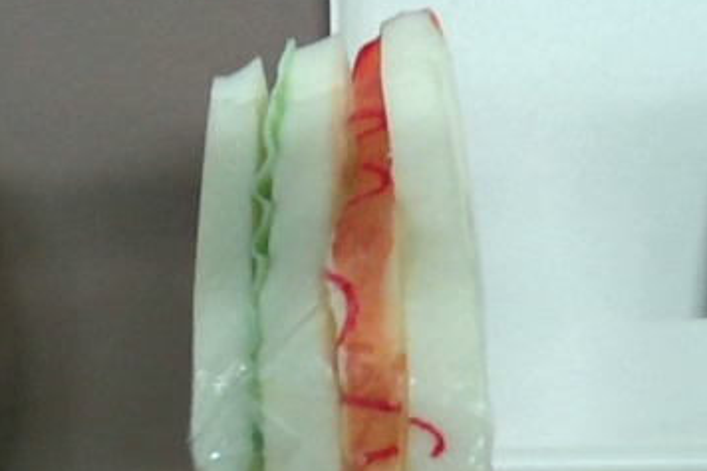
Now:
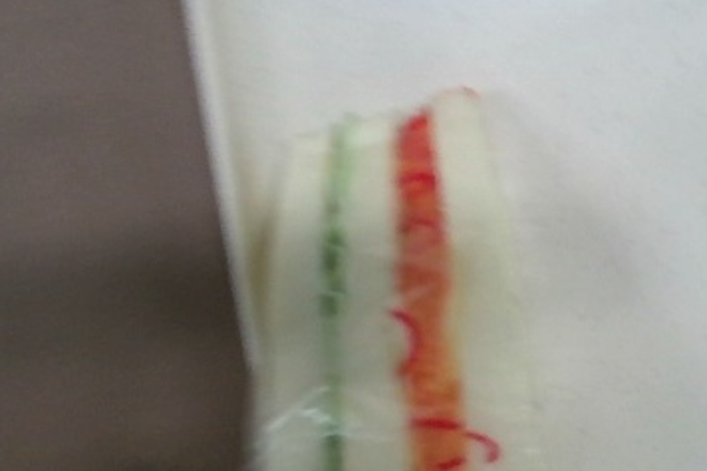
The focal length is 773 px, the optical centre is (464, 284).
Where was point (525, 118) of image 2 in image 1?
[514, 94]
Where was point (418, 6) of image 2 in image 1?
[461, 21]
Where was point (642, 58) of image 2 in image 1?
[586, 68]
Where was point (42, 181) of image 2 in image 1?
hidden
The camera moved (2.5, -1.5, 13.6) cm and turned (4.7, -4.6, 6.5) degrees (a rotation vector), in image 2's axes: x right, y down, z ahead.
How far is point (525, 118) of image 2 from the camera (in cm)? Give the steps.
Match in image 1: (514, 94)
Lens distortion: small
Without the rotation = (514, 94) rotated by (-4.7, 4.6, -6.5) degrees = (557, 151)
Disparity in y = 151 − 118 = 33 px
Pixels from centre = 151 − 284 = -133 px
Depth = (focal length × move down − pixels from centre × move ahead) / disparity = (773 × (-1.5) − (-133) × 13.6) / 33 = (-1159.5 − (-1808.8)) / 33 = 649.3 / 33 = 19.7 cm
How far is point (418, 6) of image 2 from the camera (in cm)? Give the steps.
Match in image 1: (461, 21)
Lens distortion: small
Without the rotation = (461, 21) rotated by (-4.7, 4.6, -6.5) degrees = (497, 88)
Disparity in y = 88 − 6 = 82 px
Pixels from centre = 88 − 284 = -196 px
Depth = (focal length × move down − pixels from centre × move ahead) / disparity = (773 × (-1.5) − (-196) × 13.6) / 82 = (-1159.5 − (-2665.6)) / 82 = 1506.1 / 82 = 18.4 cm
